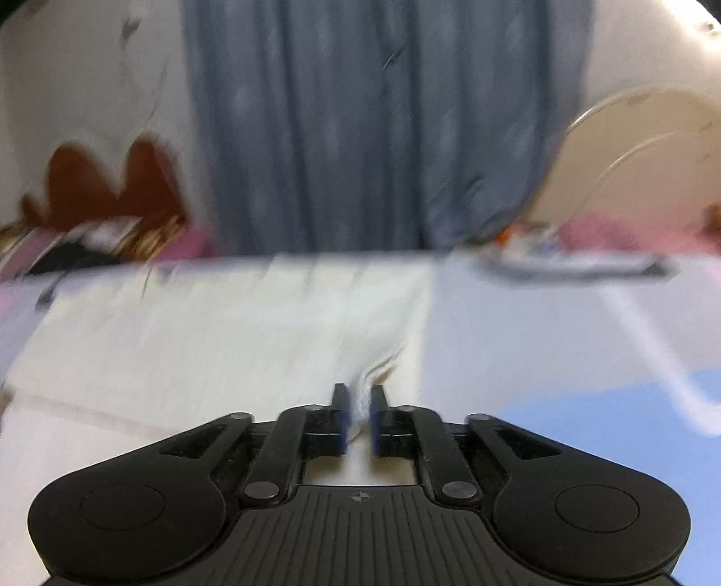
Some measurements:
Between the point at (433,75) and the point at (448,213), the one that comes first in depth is the point at (433,75).
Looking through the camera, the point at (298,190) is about 1047 mm away.
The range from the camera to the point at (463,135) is 886 mm.
